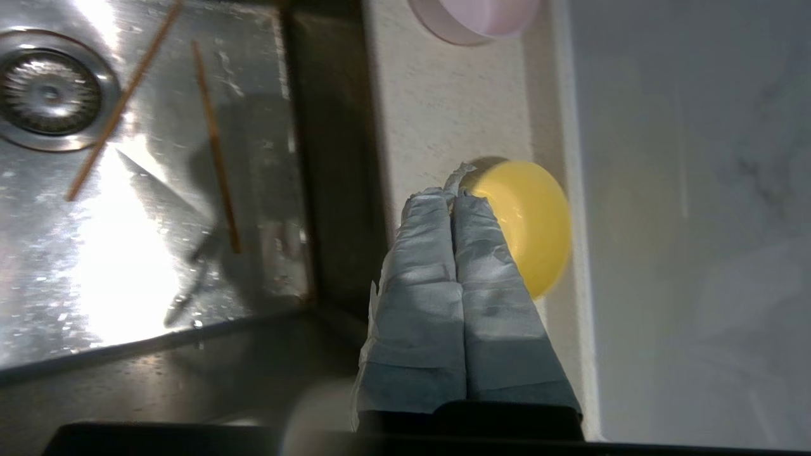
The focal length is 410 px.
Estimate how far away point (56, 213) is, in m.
0.392
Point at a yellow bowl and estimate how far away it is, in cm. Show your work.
Position in the image: (535, 221)
Edge pixels: (489, 157), (564, 268)
Size in pixels = sqrt((564 - 489)^2 + (268 - 157)^2) = 134 px
True size: about 12.0 cm
Distance = focal length * true size / size in pixels = 410 * 12.0 / 134 = 36.7 cm
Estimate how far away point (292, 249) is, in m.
0.488
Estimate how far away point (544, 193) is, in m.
0.356
